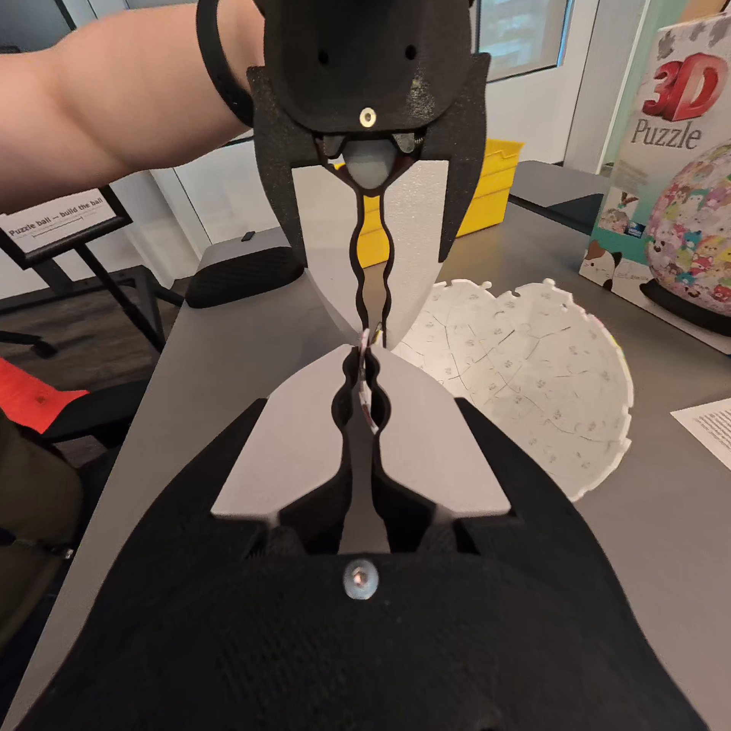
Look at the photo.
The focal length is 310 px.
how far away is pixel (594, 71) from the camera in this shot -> Around 242.2 centimetres.
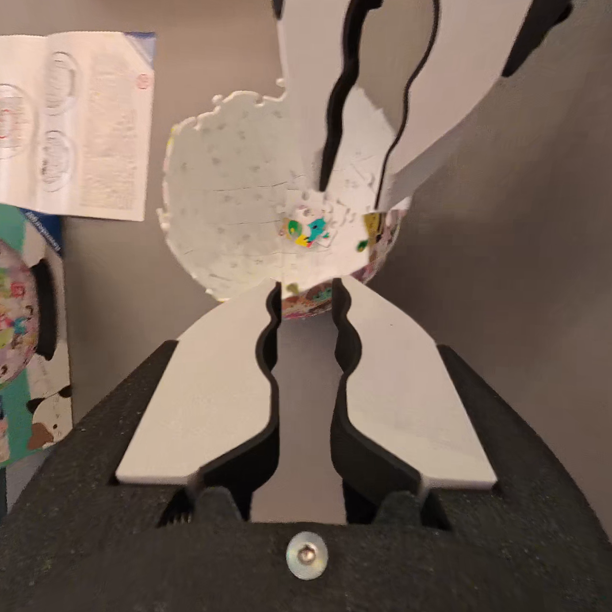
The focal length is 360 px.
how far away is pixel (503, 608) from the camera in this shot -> Around 4.4 centimetres.
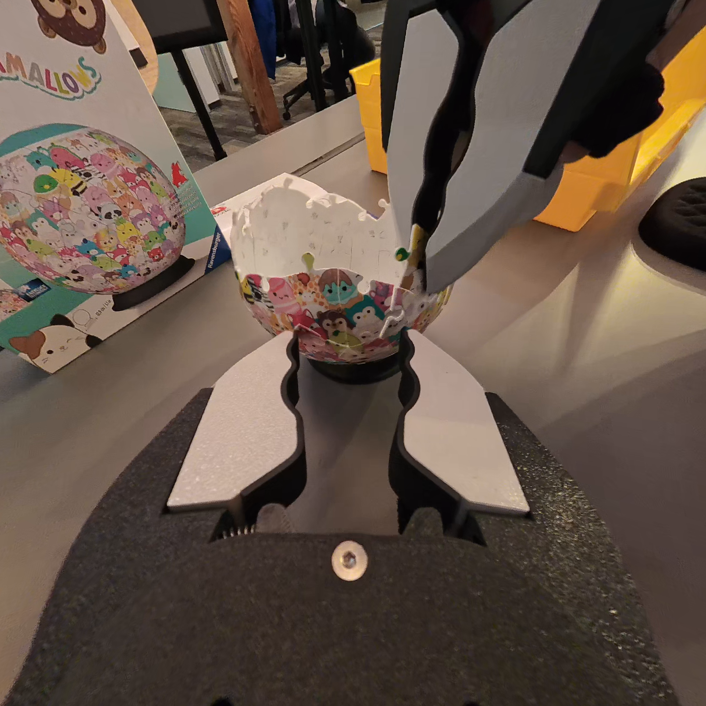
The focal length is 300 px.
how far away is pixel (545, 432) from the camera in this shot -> Around 17.5 centimetres.
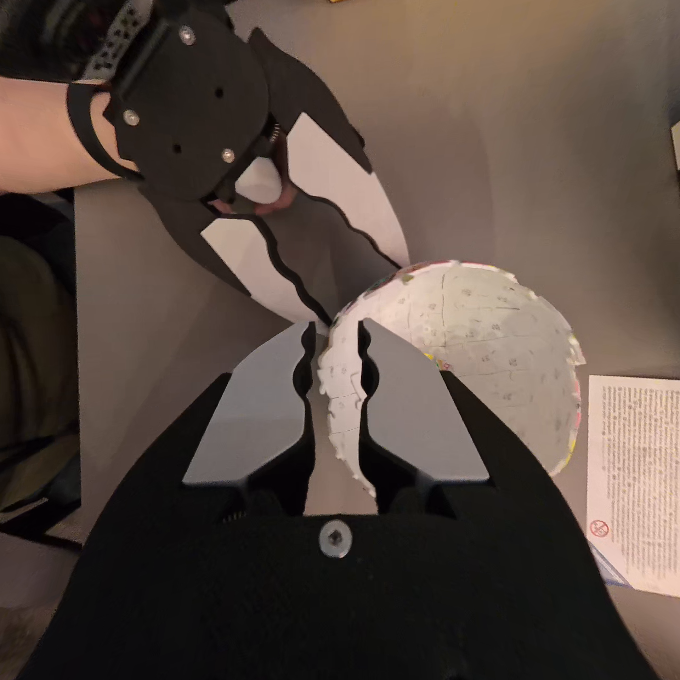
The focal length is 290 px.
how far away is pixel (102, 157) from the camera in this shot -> Around 19.3 centimetres.
